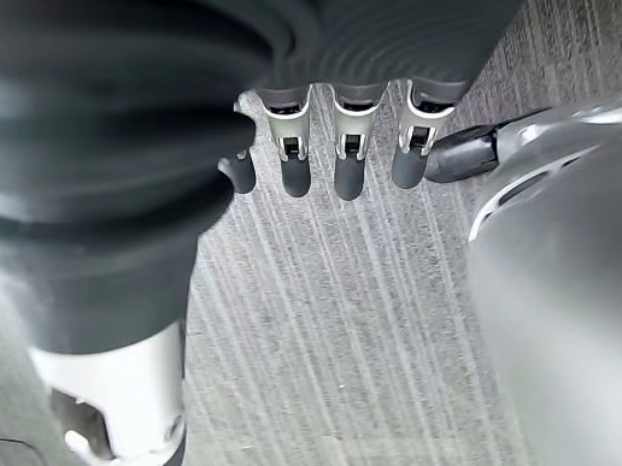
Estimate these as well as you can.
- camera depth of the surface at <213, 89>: 6.3 centimetres
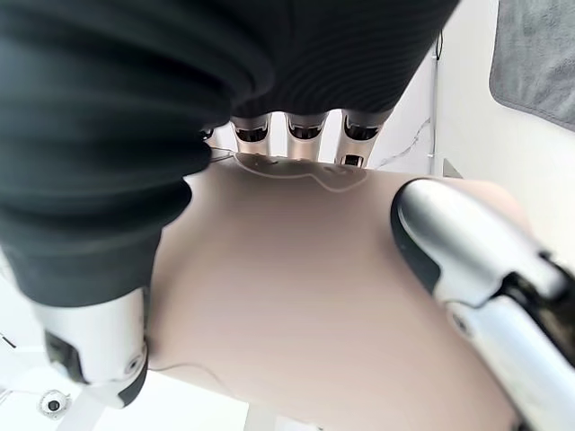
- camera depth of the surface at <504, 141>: 42.3 centimetres
